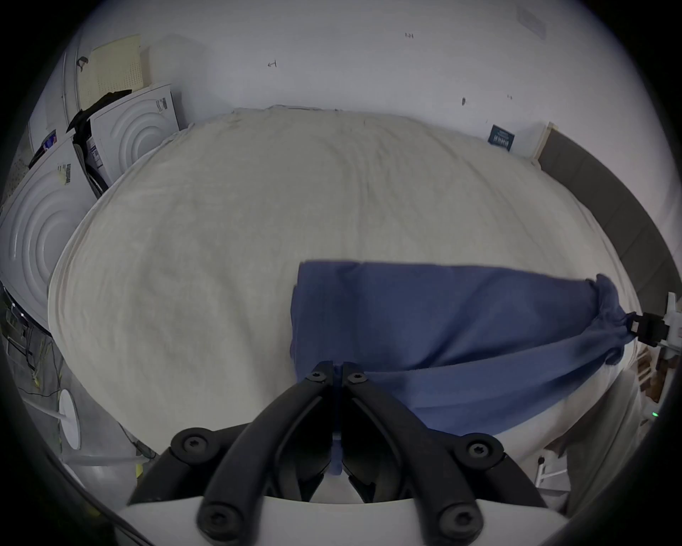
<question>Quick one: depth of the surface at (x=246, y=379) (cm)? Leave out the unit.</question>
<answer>12.1</answer>
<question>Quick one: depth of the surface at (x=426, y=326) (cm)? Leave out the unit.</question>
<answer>15.9</answer>
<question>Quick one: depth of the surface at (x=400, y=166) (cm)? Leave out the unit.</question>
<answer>31.8</answer>
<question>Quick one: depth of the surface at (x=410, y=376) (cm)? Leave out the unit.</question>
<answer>11.6</answer>
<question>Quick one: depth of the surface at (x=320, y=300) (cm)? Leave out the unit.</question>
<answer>16.4</answer>
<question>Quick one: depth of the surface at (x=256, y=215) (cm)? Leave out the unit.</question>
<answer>21.8</answer>
